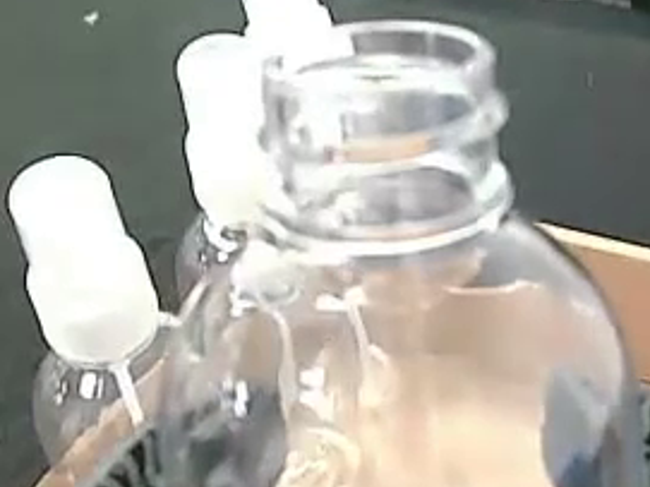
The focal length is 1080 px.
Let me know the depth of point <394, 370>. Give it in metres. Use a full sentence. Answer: The z-distance from the camera to point <394, 370> is 0.097 m.
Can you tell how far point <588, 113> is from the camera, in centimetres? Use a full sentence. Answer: Point <588, 113> lies at roughly 40.5 cm from the camera.
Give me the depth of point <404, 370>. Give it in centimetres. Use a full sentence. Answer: In camera coordinates, point <404, 370> has a depth of 9.7 cm.
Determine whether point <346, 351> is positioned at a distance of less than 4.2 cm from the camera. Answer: No
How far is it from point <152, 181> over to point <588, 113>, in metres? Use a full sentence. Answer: Measured in 3D, the distance from point <152, 181> to point <588, 113> is 0.164 m.
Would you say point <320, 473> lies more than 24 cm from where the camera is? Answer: No
